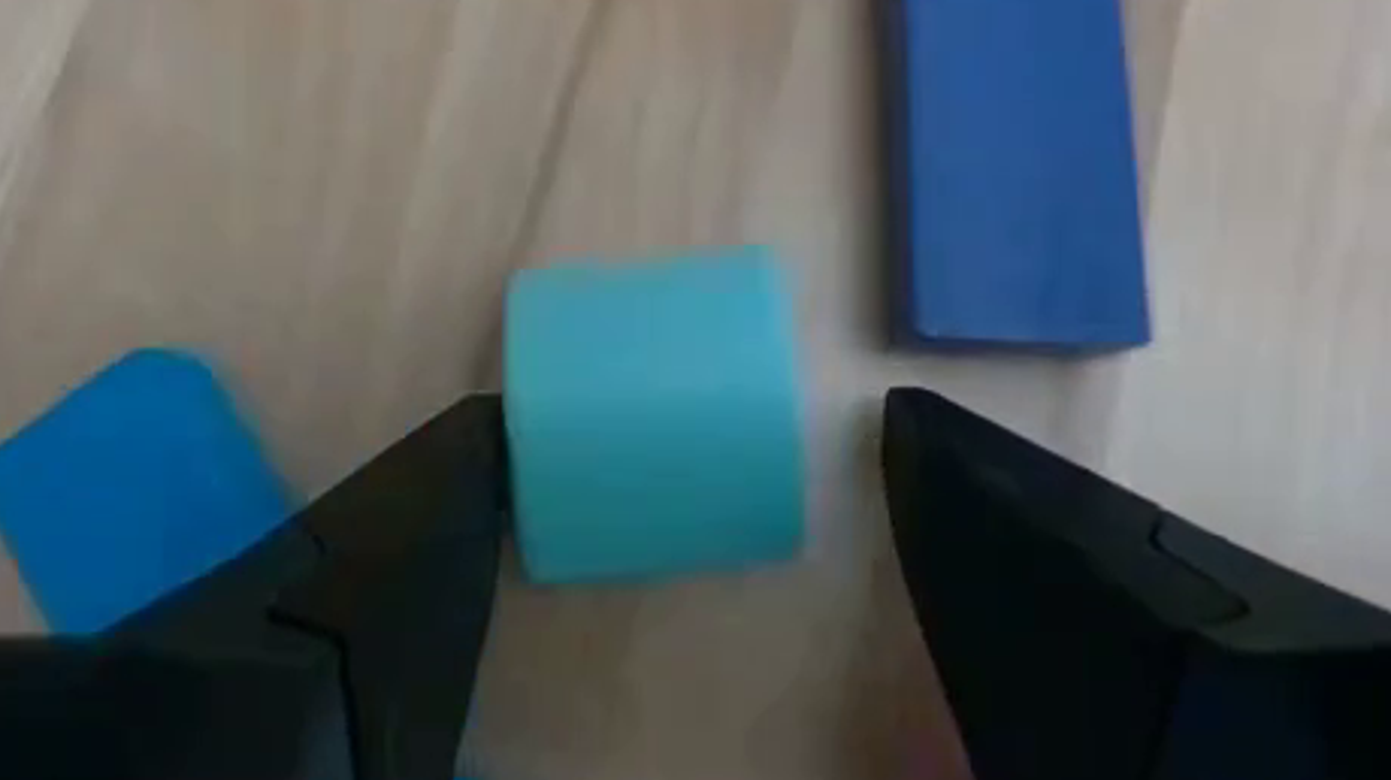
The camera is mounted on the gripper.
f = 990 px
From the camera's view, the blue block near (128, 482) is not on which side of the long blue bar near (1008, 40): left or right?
right

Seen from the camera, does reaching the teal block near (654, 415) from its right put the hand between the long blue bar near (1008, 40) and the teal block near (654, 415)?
yes

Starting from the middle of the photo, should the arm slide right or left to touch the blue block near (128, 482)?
left

